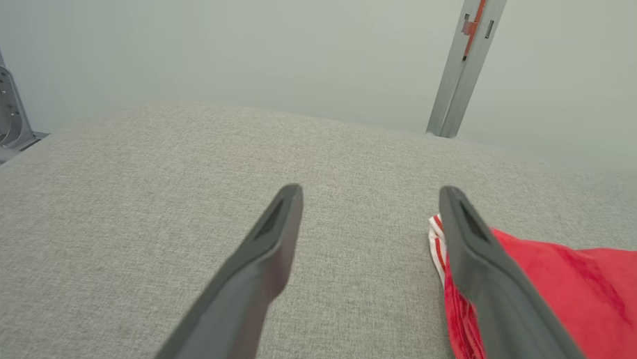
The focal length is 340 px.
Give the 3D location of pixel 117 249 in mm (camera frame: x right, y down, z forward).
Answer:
(-138, 48, 250)

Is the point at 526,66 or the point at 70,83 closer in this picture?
the point at 526,66

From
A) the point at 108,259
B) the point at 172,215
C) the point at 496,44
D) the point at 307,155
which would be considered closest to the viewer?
the point at 108,259

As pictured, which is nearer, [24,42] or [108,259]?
[108,259]

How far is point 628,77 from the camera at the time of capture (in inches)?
24.99

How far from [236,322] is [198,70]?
2.579 ft

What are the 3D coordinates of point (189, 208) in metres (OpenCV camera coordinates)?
(-0.103, 0.023, 0.286)

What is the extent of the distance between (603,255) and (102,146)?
0.45m

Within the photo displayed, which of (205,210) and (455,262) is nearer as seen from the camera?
(455,262)

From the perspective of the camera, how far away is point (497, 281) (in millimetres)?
68

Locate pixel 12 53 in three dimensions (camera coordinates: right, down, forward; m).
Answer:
(-0.678, -0.280, 0.801)

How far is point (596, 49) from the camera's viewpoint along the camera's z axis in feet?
2.02

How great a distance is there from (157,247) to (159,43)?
63.5cm

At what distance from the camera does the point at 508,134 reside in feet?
2.44

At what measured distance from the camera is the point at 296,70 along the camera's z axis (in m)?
0.73

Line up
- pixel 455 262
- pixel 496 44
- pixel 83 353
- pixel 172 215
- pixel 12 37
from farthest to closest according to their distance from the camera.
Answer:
1. pixel 12 37
2. pixel 496 44
3. pixel 172 215
4. pixel 83 353
5. pixel 455 262

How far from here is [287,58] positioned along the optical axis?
72.3cm

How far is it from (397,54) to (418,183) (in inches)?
17.31

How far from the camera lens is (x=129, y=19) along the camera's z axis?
726 mm

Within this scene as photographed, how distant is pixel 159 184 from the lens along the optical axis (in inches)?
12.22

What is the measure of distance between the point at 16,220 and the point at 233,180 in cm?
15.9

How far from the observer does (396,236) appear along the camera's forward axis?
27.3 cm

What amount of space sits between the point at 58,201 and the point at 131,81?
23.74 inches
